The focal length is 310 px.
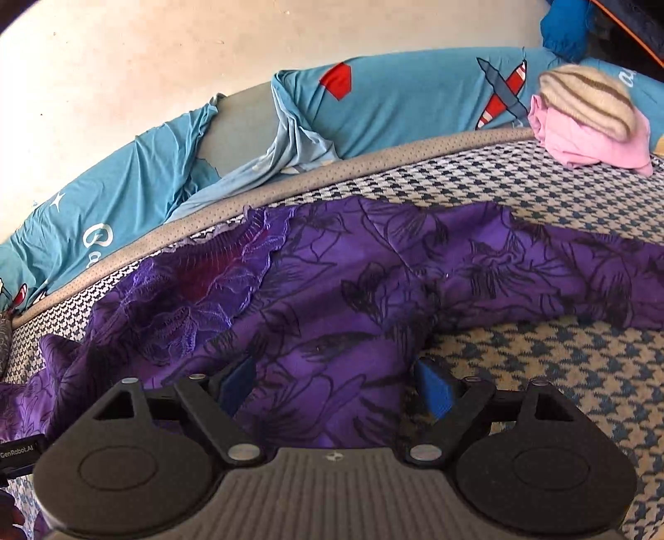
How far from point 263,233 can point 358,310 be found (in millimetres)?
153

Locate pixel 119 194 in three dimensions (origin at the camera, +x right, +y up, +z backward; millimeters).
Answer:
(-351, 155, -401)

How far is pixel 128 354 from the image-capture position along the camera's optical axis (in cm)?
25.2

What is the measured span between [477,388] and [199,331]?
0.253 m

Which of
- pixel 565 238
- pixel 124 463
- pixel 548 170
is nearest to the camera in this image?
pixel 124 463

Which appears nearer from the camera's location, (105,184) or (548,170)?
(548,170)

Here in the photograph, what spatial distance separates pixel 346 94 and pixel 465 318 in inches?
14.57

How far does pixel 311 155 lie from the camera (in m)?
0.418

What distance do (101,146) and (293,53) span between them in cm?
39.5

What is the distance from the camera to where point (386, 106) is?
409 millimetres

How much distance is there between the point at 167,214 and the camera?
1.393 feet

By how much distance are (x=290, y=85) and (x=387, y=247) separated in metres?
0.315

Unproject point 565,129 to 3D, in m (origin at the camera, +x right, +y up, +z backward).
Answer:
(0.362, 0.248, -0.331)

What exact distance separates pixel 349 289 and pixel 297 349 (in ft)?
0.199

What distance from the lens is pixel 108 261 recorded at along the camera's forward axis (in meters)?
0.423

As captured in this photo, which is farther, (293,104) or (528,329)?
(293,104)

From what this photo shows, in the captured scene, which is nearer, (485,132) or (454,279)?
(454,279)

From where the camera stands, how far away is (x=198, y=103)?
431 mm

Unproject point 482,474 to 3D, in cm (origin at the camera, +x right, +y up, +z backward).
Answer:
(2.8, -3.5, -4.6)

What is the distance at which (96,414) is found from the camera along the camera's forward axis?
0.061 meters

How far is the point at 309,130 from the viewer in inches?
15.71

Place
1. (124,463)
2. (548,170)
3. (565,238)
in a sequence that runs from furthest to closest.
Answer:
(548,170) → (565,238) → (124,463)

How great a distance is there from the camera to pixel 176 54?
14.21 inches
